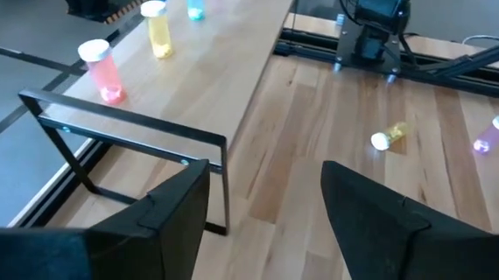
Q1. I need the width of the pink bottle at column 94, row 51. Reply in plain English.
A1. To grasp the pink bottle at column 94, row 51, the gripper must open about 1.0 inches.

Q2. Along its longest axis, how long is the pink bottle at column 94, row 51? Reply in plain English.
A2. The longest measurement of the pink bottle at column 94, row 51 is around 2.6 inches.

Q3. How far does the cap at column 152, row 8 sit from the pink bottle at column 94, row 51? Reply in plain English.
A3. The direct distance between the pink bottle at column 94, row 51 and the cap at column 152, row 8 works out to 3.6 inches.

